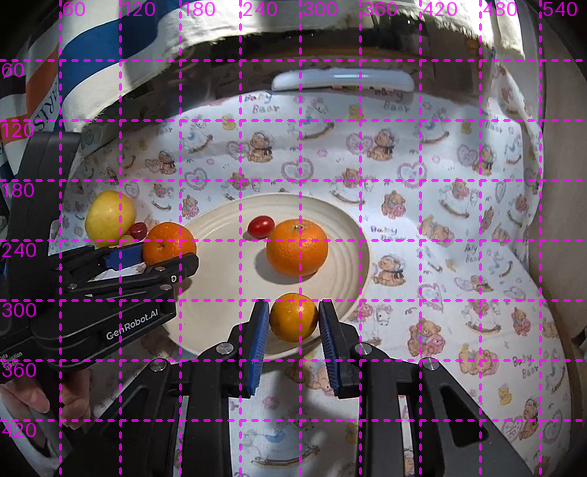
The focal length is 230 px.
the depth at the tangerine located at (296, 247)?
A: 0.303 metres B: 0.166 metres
B

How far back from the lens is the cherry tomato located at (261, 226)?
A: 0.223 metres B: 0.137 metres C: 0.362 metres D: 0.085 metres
A

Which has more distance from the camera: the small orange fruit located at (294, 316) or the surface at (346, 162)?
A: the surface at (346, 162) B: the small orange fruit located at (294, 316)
A

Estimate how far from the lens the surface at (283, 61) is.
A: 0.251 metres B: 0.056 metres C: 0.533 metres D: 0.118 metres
A

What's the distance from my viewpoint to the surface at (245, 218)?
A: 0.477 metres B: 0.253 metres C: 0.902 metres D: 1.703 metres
B

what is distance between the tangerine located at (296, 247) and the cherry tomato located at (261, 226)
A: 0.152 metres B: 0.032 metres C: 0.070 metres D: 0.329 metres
C

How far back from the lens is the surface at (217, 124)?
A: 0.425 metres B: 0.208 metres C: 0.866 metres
B

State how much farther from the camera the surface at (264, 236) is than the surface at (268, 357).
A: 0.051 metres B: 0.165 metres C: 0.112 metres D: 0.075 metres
C

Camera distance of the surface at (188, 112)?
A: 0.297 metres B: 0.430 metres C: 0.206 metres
C

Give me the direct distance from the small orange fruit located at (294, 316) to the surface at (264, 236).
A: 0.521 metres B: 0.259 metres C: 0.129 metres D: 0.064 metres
C

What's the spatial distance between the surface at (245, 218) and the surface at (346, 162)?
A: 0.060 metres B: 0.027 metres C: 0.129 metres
C

